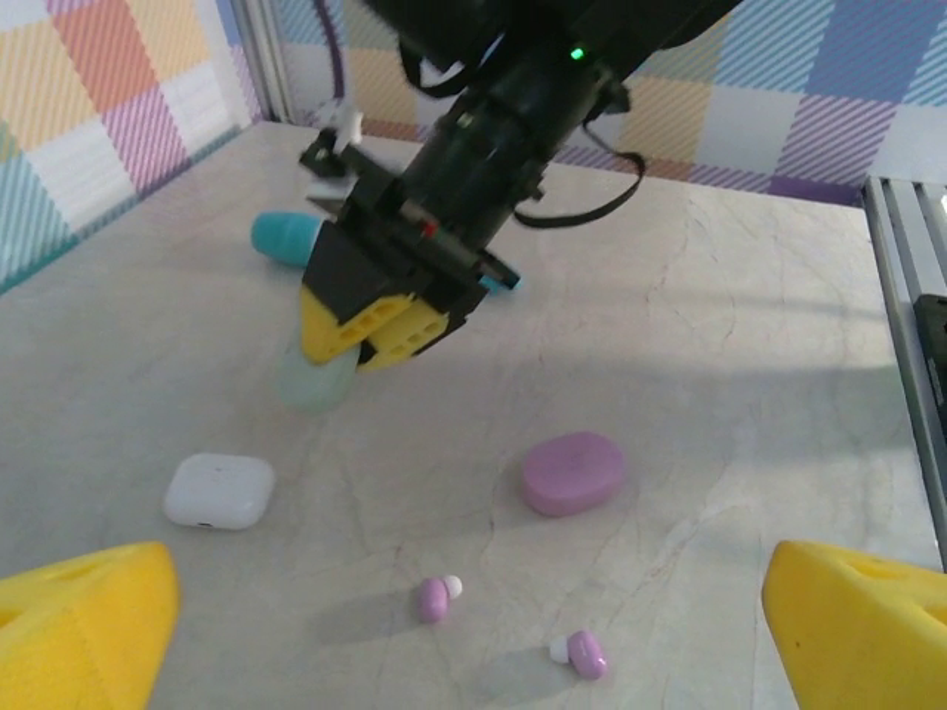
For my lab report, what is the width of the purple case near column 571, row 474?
6.1 cm.
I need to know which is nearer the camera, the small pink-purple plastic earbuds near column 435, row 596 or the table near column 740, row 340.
The small pink-purple plastic earbuds.
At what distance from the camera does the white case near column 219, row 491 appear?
32.9 cm.
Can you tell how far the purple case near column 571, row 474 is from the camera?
33.3 cm.
